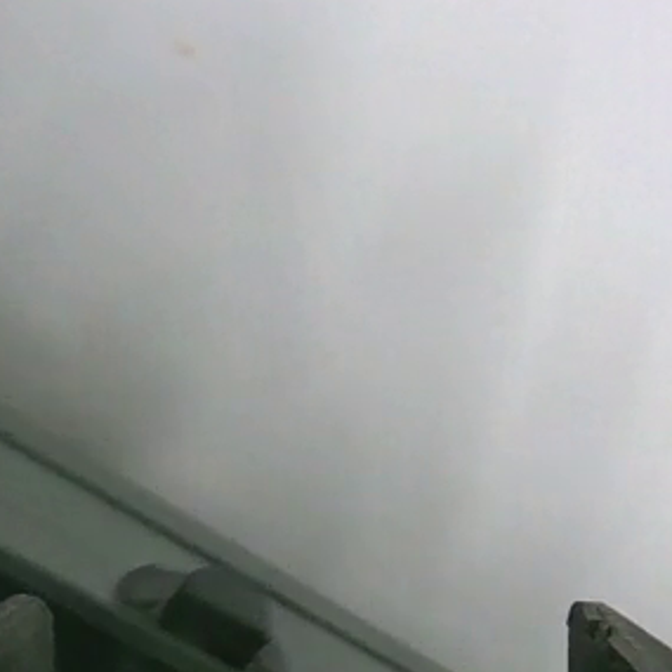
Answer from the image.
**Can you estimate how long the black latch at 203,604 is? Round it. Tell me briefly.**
Looks like 0.03 meters.

